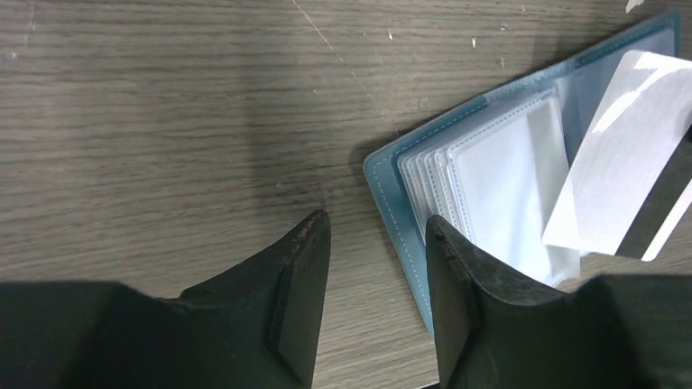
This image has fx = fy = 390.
Taken left-right from the claw, the blue card holder at x=577, y=77 is located 8.6 cm to the right.
The forward distance from the fingertips along the tool axis to the blue card holder at x=577, y=77 is 5.6 cm.
